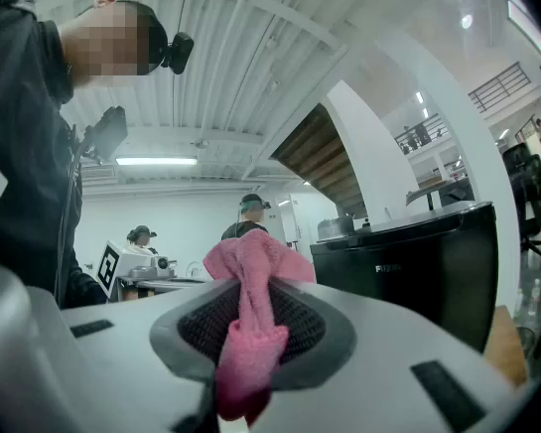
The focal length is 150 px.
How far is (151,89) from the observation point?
0.975 metres

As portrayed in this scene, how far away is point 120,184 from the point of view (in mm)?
2050

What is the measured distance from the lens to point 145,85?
896 millimetres

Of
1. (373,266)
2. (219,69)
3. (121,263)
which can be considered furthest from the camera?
(219,69)

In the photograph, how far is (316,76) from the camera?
47.45 inches

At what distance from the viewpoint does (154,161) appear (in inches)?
66.00

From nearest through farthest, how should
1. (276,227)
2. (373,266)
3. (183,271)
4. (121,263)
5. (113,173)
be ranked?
(121,263) < (373,266) < (113,173) < (183,271) < (276,227)

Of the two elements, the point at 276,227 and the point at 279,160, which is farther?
the point at 276,227

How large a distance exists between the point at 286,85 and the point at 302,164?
5.178 feet

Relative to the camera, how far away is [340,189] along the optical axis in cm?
301.0

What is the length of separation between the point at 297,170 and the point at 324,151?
696 mm

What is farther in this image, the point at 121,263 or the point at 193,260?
the point at 193,260

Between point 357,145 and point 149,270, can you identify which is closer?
point 149,270

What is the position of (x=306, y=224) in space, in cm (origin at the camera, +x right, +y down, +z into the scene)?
(103.9, 24.9, 435.4)

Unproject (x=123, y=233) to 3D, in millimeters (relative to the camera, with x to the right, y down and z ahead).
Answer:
(-2840, 405, 2123)

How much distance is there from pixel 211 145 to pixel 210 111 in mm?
724

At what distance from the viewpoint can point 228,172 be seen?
3.271 m

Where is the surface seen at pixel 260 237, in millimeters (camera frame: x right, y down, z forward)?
(-7, 16, 114)

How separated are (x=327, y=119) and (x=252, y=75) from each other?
121.2 centimetres

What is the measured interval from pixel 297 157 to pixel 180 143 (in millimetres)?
2104

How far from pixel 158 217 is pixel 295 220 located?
331.1cm

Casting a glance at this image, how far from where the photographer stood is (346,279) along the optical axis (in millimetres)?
355

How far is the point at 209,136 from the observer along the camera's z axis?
1859 millimetres
